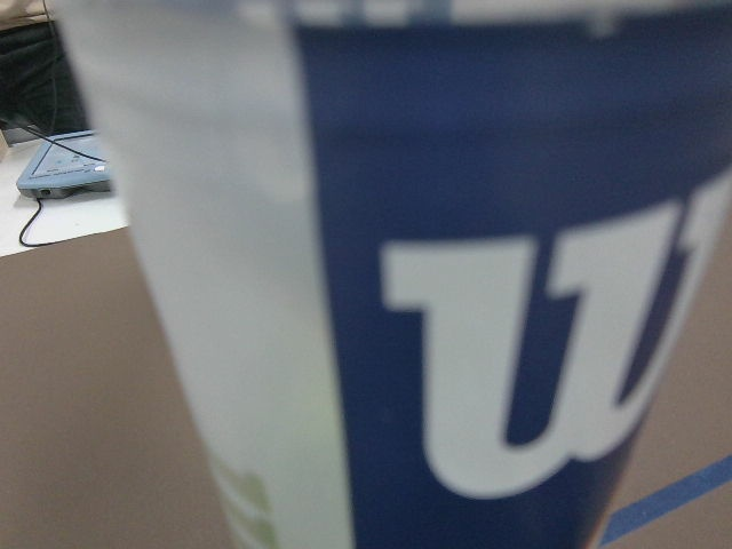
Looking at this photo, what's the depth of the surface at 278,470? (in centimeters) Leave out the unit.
14.1
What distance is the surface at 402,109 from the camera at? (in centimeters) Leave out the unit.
10.4
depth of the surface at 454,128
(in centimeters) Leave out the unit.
10.4
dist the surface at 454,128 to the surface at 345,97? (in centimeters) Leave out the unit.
2.2
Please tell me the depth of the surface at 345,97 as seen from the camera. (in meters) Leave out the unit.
0.105
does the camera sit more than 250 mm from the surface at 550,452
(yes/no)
no
